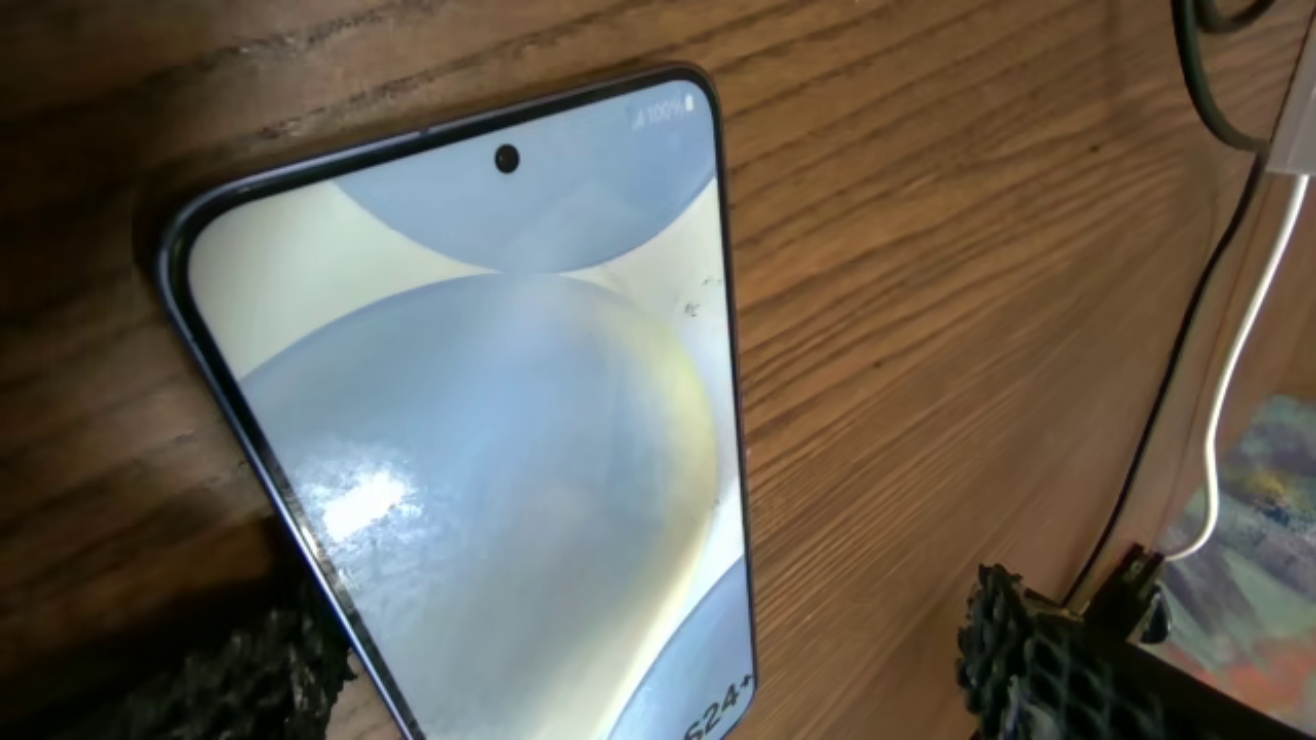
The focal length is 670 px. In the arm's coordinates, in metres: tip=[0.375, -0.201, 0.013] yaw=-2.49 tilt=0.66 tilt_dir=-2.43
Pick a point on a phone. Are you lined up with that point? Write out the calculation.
Phone: at (449, 301)
Where the gripper would land, going straight down: (574, 531)
Gap right in the picture ≈ -0.017 m
Gap up in the picture ≈ 0.043 m
Picture right, in the arm's axes = (cos(yaw), sin(yaw)) = (cos(-2.49), sin(-2.49)) = (-0.795, -0.606)
Picture up, in the arm's axes = (-sin(yaw), cos(yaw)) = (0.606, -0.795)
Move = gap right × picture right + gap up × picture up = -0.017 × (-0.795, -0.606) + 0.043 × (0.606, -0.795) = (0.040, -0.024) m
Goal = tip + move = (0.375, -0.201) + (0.040, -0.024) = (0.415, -0.225) m
Length of the move = √(0.040² + (-0.024)²) = 0.047 m
Lined up (within 0.02 m)? 0.047 ≥ 0.02, so no
